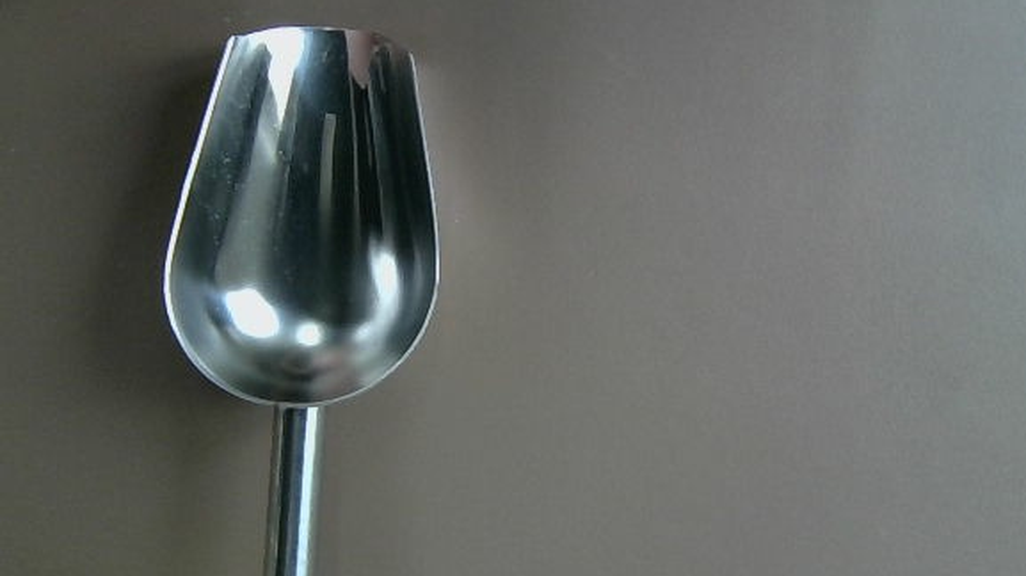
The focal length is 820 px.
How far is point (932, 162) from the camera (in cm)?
34.7
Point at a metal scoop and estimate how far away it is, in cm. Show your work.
Pixel: (303, 258)
Endpoints: (167, 309), (392, 369)
Span in the image = sqrt((392 - 167)^2 + (369 - 309)^2) = 233 px
Physical span ≈ 8.2 cm
Distance = focal length * physical span / span in the image = 820 * 8.2 / 233 = 28.9 cm
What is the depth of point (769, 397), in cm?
35.3
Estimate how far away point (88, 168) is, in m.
0.33
